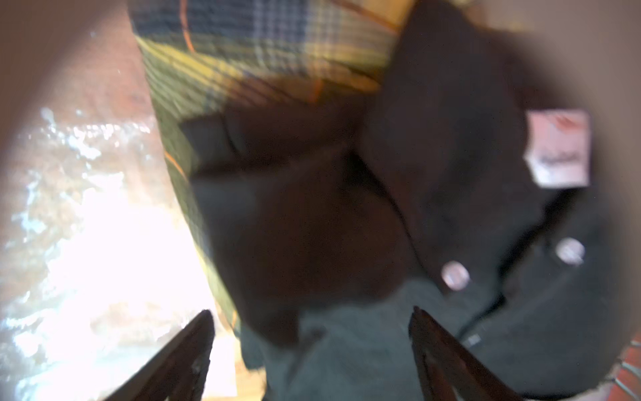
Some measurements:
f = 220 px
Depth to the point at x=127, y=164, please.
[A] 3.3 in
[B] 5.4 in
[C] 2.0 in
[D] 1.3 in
B
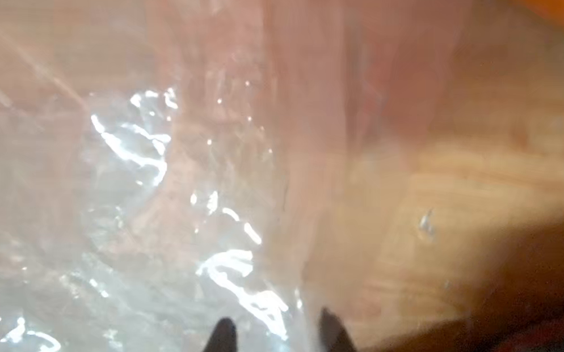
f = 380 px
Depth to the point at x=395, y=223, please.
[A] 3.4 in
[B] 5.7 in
B
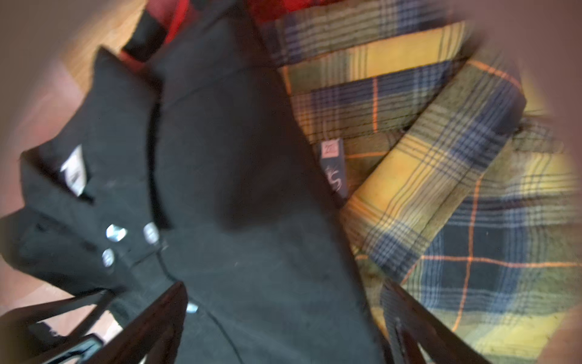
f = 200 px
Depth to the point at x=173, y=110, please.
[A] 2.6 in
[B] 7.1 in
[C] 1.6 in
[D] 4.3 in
D
